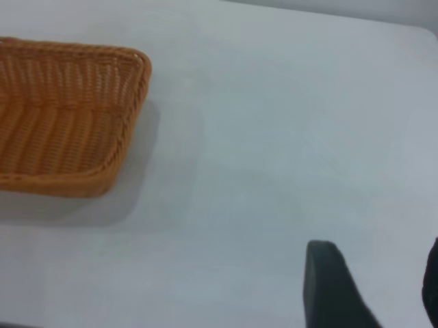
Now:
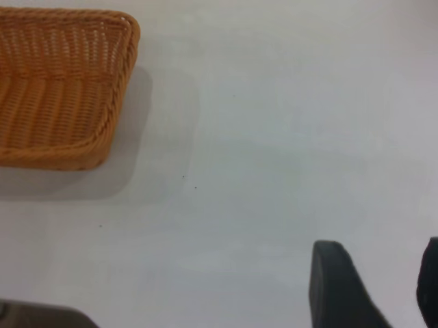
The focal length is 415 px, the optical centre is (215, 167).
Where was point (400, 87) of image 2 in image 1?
[399, 129]
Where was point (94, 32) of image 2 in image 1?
[107, 66]
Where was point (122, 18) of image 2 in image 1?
[135, 55]
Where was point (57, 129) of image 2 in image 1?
[66, 157]
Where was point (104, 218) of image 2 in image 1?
[106, 246]
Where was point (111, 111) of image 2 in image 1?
[120, 142]
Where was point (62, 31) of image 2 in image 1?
[76, 65]
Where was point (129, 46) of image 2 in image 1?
[141, 81]
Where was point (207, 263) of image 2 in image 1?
[206, 295]
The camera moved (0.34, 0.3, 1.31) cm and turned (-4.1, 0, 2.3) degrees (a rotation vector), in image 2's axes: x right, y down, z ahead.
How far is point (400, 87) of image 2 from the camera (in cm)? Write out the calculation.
Match in image 1: (399, 129)
Lens distortion: small
With the camera's turn undone = (399, 129) rotated by (4.1, 0, -2.3) degrees = (399, 91)
Disparity in y = 91 - 87 = 4 px, too small to triangulate
Depth by eye ≈ 55.6 cm
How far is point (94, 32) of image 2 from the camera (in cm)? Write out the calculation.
Match in image 1: (107, 66)
Lens distortion: small
With the camera's turn undone = (107, 66) rotated by (4.1, 0, -2.3) degrees = (100, 38)
Disparity in x = 100 - 94 = 6 px, too small to triangulate
Depth by eye ≈ 48.9 cm
